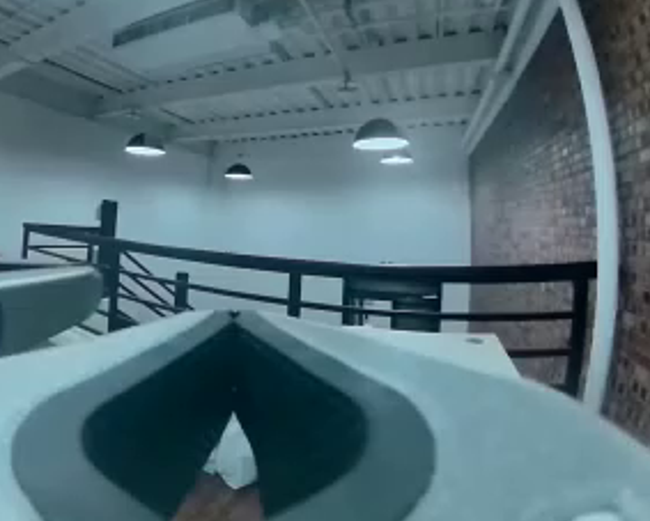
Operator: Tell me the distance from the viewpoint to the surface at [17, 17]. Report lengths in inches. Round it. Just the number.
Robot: 75
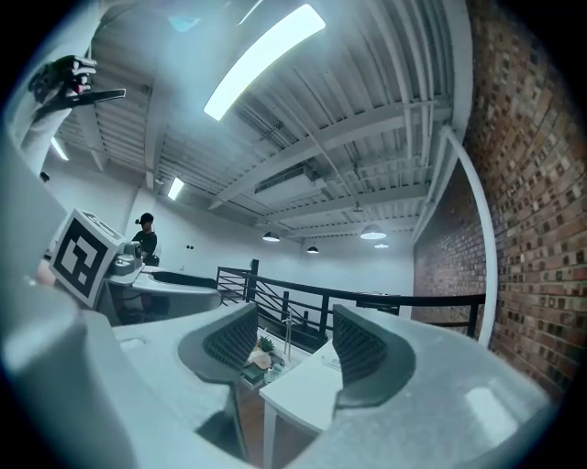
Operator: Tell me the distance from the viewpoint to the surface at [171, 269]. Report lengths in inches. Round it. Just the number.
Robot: 124
